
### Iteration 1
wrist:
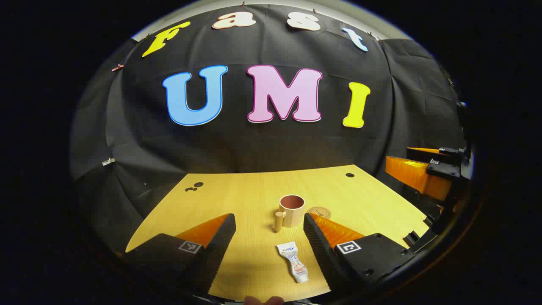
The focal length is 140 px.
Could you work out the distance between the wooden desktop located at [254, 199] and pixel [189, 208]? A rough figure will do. 27 cm.
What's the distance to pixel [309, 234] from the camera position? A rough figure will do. 12 cm.
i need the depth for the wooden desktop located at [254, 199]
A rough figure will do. 51 cm.
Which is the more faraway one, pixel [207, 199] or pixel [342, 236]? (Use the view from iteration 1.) Pixel [207, 199].

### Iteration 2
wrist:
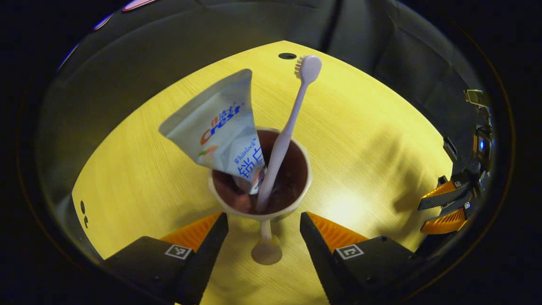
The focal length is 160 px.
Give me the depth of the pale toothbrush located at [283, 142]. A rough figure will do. 12 cm.
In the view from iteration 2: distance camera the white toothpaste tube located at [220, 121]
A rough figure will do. 7 cm.
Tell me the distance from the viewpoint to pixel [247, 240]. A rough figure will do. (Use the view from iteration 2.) 18 cm.
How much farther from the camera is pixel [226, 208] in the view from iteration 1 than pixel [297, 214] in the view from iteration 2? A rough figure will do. 26 cm.
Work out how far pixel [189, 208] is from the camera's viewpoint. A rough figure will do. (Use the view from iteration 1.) 42 cm.
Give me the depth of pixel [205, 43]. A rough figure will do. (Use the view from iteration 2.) 25 cm.
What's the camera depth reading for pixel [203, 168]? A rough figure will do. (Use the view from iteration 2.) 22 cm.
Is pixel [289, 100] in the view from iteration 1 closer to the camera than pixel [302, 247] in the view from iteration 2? No.
